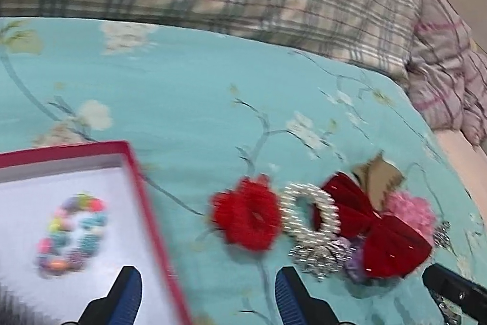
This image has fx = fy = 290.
The red velvet bow at <395, 249> and the red-rimmed box: which is further from the camera?
The red velvet bow
How much is the width of the red chiffon flower at <246, 212> in millimeters?
Approx. 54 mm
Give the 3D distance separating the red-rimmed box at <3, 197> and the red velvet bow at <395, 249>. In millimeters, please.
Approx. 332 mm
